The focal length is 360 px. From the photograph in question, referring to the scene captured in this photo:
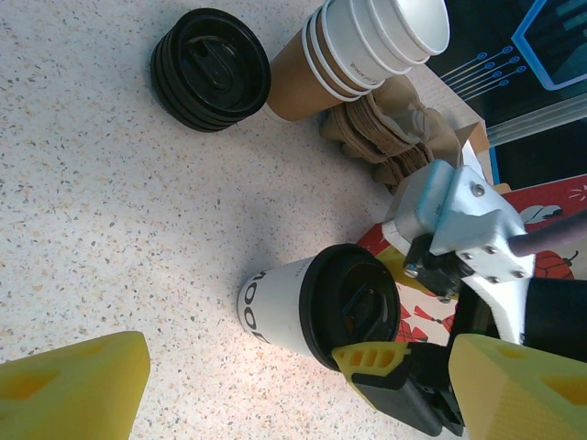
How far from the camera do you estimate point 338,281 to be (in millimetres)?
231

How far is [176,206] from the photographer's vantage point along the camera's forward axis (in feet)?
0.984

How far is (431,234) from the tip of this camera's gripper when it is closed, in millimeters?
78

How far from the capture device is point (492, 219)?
129 mm

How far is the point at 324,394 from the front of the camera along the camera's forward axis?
366mm

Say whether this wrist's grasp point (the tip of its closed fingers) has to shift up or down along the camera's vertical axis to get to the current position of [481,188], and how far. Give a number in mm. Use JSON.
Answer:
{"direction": "up", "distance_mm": 48}

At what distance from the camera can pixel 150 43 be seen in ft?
1.029

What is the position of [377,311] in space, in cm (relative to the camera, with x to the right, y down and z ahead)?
(5.9, 6.4, 24.9)

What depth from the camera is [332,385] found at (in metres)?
0.376

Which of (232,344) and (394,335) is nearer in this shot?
(394,335)

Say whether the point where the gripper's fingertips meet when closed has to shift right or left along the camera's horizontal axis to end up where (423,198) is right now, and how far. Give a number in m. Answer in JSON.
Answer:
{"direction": "right", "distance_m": 0.052}

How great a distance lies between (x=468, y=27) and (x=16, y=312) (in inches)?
29.19

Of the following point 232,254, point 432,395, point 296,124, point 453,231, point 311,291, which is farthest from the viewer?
point 296,124

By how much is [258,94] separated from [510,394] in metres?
0.288

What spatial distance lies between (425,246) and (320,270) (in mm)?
103

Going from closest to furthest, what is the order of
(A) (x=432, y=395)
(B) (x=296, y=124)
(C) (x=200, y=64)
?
(A) (x=432, y=395)
(C) (x=200, y=64)
(B) (x=296, y=124)

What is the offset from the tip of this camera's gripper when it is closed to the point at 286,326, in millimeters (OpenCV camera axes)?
(-6, 40, 152)

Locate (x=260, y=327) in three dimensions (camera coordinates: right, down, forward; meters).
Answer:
(-0.027, 0.086, 0.284)

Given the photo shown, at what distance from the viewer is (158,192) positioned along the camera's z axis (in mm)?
292

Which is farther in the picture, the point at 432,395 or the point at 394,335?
the point at 394,335

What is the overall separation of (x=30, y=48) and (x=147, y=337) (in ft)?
0.733

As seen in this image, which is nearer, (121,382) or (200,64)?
(121,382)

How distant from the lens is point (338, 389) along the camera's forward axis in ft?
1.248

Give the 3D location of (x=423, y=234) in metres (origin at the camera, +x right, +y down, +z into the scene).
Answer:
(0.052, 0.006, 0.143)

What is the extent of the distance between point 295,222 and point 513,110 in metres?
0.736

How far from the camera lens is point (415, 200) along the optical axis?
0.494 ft

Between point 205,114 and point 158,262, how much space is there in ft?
0.407
